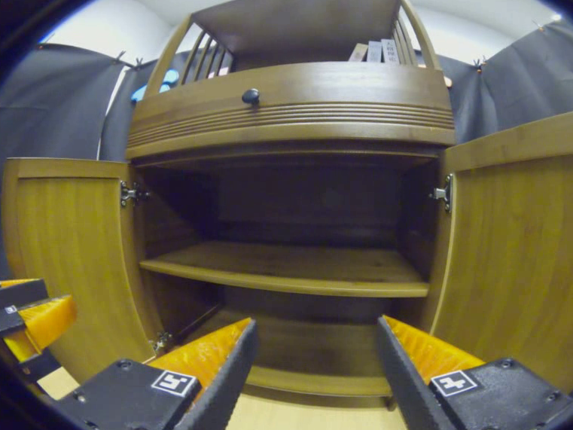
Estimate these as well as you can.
> what is distance of point 496,192 to the camera
164 mm
> Which is the far one, point 234,105 or point 210,239?
Point 210,239
> which of point 489,119 and point 120,314 does the camera see from farther away
Point 489,119
